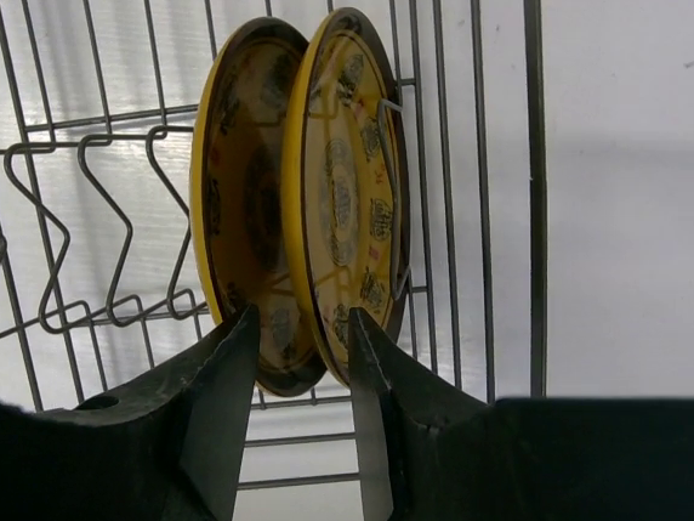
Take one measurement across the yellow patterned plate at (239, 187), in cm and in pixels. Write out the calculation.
Real span ≈ 11.6 cm
Edge pixels: (243, 24), (262, 387)
Span in the image = sqrt((262 - 243)^2 + (387 - 24)^2) = 363 px
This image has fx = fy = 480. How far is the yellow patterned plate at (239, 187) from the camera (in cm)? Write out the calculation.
Distance from the camera = focal length * real span / span in the image = 480 * 11.6 / 363 = 15.3 cm
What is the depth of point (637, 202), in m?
0.271
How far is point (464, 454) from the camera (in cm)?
4.3
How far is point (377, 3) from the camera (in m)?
0.252
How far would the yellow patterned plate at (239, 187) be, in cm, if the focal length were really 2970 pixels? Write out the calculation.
Distance from the camera = focal length * real span / span in the image = 2970 * 11.6 / 363 = 94.9 cm
